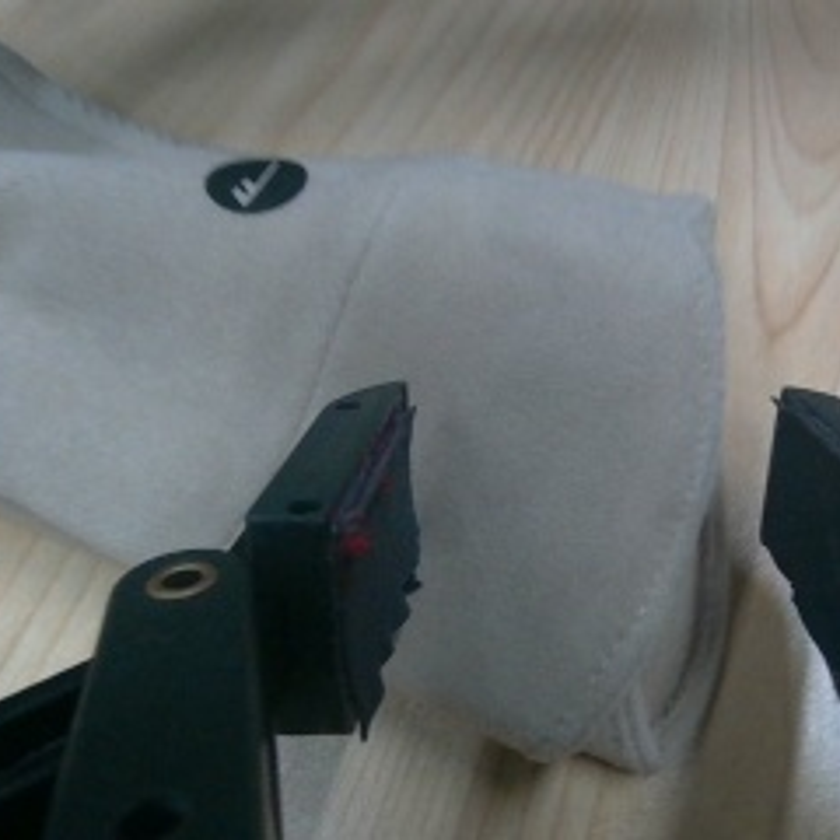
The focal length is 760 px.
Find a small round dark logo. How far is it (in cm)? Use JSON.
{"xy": [250, 183], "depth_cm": 13.9}
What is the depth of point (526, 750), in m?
0.101
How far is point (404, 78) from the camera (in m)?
0.180
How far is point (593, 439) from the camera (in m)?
0.100
